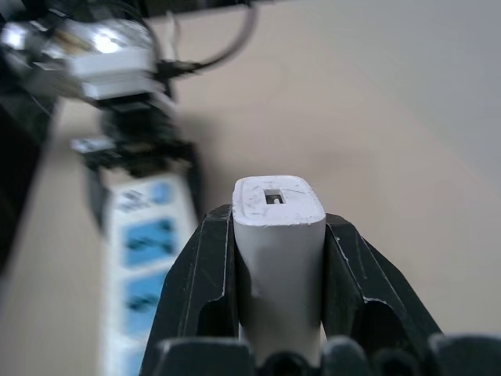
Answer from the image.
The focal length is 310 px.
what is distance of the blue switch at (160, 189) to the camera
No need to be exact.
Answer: It's about 22 cm away.
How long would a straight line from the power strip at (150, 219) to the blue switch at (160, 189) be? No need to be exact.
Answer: That's roughly 3 cm.
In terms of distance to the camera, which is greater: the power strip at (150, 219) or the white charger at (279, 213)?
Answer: I'd go with the power strip.
